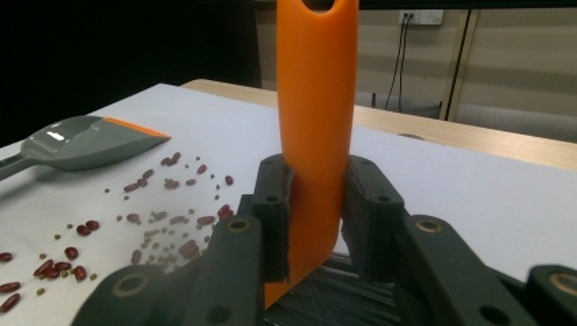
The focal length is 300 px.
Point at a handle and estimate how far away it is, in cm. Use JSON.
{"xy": [315, 34], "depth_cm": 7.4}
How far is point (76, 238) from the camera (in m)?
0.289
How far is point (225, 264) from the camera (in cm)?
5.7
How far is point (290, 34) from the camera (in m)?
0.076
